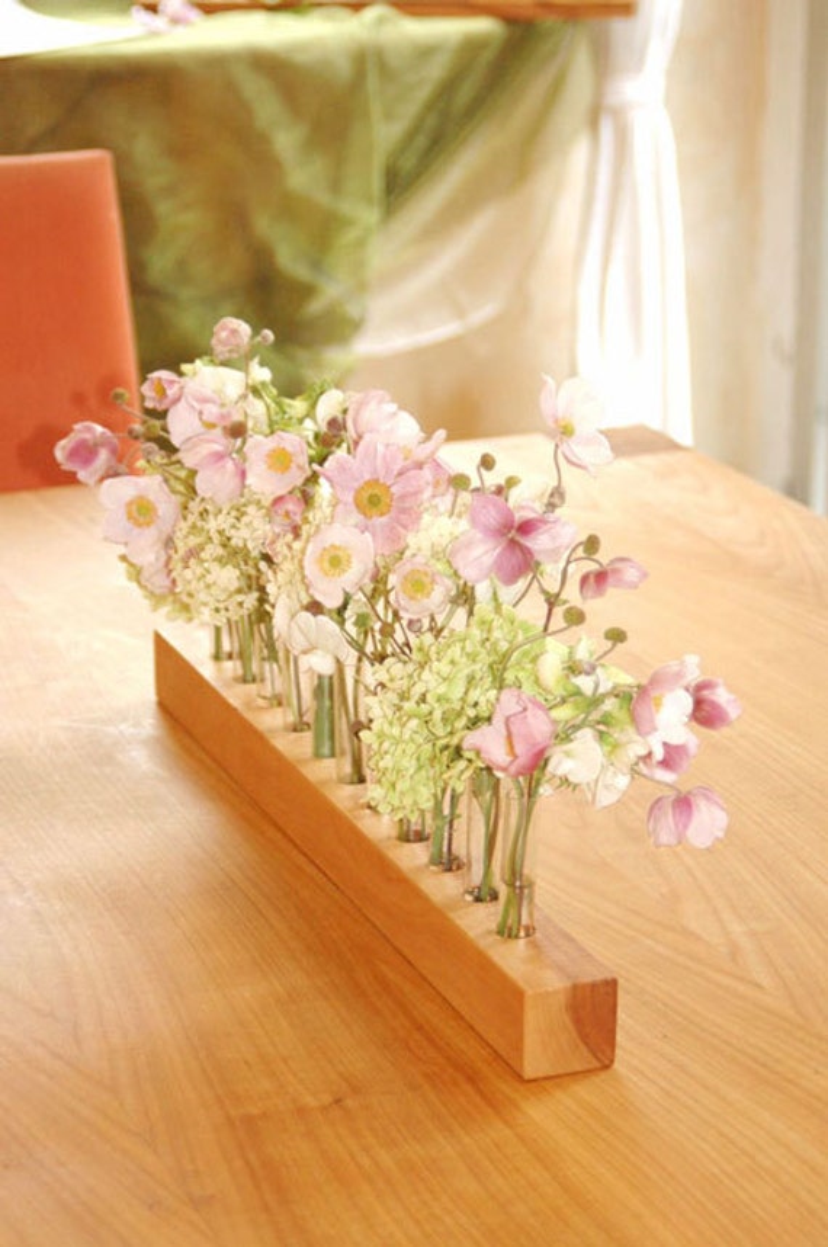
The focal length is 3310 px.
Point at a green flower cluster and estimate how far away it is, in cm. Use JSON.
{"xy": [440, 705], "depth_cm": 162.9}
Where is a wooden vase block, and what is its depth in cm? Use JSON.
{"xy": [398, 881], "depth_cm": 172.9}
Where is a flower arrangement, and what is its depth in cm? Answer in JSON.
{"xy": [404, 596], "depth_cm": 166.5}
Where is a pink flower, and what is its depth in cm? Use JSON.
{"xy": [507, 541], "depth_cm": 162.7}
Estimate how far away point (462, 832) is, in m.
1.737
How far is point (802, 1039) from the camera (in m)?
1.652
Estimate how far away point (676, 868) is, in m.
1.841
